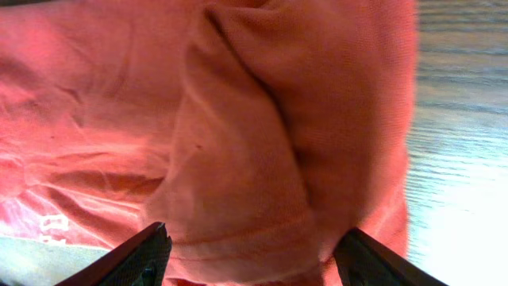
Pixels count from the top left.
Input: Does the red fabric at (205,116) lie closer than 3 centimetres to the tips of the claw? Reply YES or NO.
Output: NO
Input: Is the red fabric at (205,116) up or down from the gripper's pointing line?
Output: up
